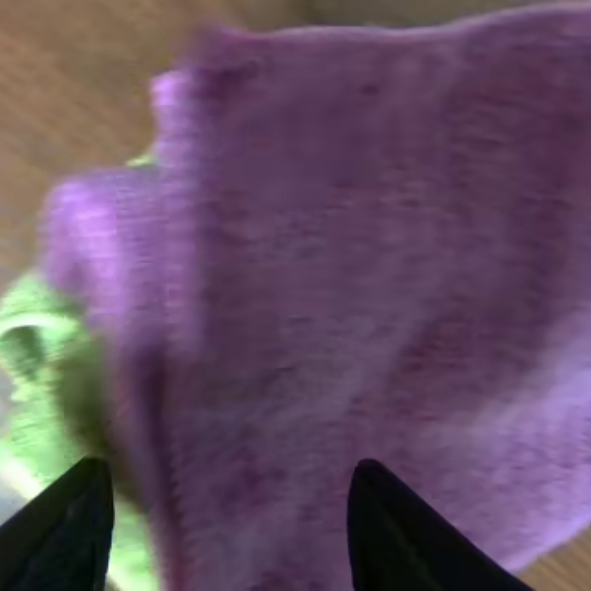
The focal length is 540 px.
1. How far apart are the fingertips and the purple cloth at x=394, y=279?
Around 2.4 inches to the purple cloth at x=394, y=279.
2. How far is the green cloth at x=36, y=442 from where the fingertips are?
It's 1.7 inches.
